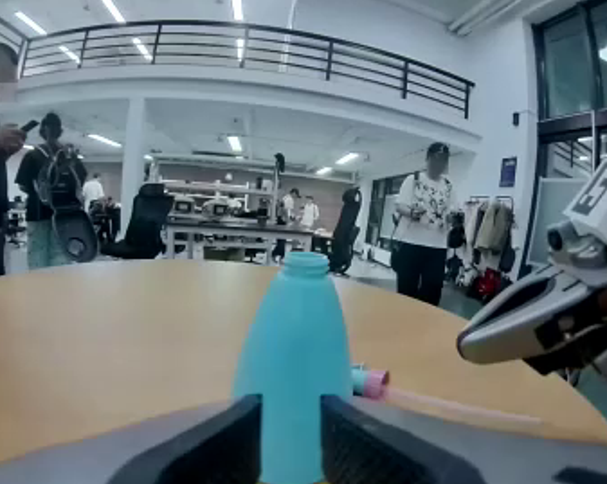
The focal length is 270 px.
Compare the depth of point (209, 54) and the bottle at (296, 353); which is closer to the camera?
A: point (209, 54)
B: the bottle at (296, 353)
B
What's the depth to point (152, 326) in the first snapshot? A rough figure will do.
0.3 m.
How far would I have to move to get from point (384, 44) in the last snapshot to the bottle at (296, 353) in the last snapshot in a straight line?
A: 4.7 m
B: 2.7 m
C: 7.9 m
A
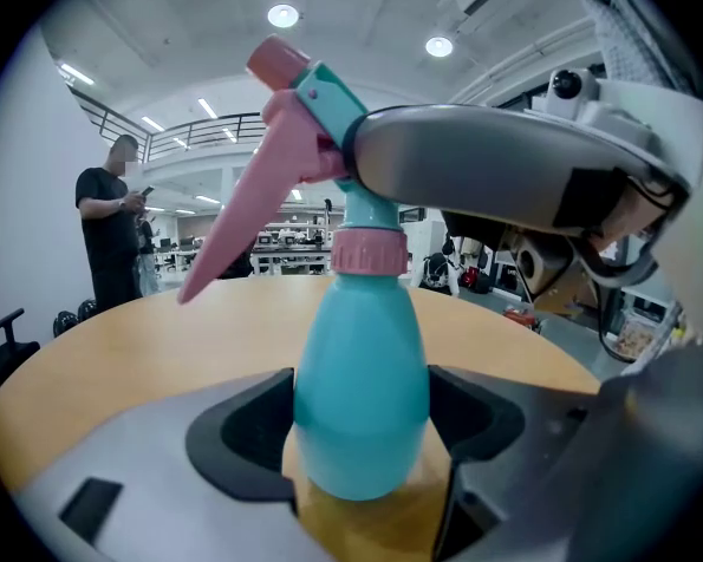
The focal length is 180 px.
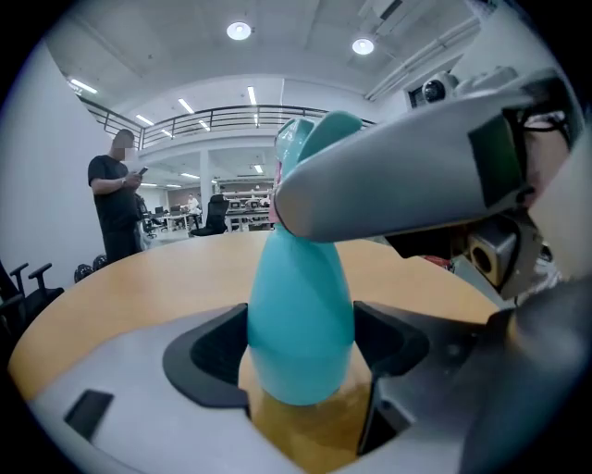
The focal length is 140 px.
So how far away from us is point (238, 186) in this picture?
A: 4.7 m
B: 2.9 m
A
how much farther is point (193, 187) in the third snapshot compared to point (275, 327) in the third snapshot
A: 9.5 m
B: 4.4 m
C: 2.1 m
B
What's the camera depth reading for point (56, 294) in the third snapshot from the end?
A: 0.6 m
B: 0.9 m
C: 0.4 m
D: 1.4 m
C
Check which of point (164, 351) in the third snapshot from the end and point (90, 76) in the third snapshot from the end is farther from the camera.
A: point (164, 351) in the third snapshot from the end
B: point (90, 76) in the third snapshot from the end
B
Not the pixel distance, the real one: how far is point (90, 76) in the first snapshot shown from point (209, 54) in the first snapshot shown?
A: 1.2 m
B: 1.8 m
B
